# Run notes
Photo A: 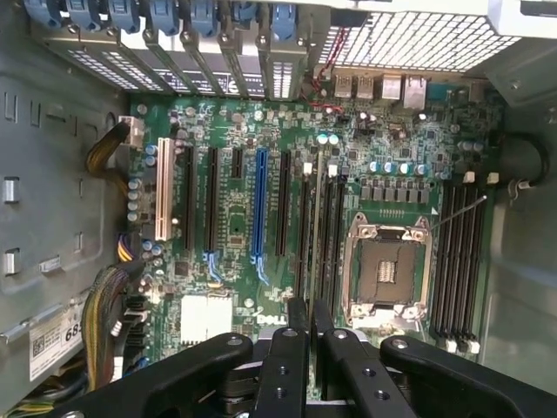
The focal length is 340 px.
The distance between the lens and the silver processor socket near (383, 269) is 30.3 cm.
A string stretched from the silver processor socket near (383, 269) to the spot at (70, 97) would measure 27.2 cm.
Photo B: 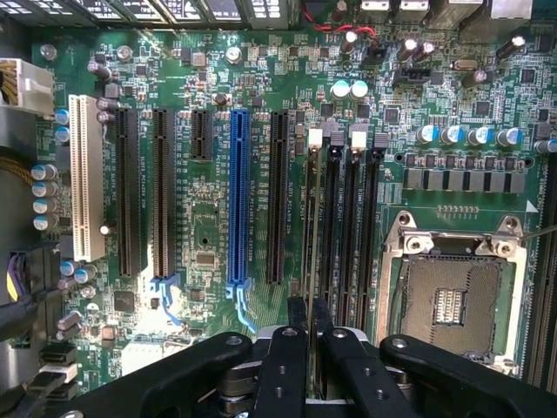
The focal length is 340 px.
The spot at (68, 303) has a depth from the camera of 19.6 cm.
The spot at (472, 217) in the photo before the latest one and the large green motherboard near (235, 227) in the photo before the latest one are 20.7 cm apart.
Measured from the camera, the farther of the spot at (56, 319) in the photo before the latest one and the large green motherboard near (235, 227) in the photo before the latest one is the large green motherboard near (235, 227) in the photo before the latest one.
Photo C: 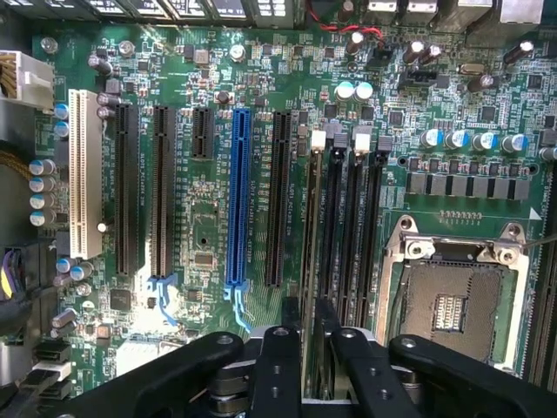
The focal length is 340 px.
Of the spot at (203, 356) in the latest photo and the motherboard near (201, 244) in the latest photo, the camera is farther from the motherboard near (201, 244) in the latest photo.
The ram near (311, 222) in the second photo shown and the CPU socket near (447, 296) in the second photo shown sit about 8.5 cm from each other.
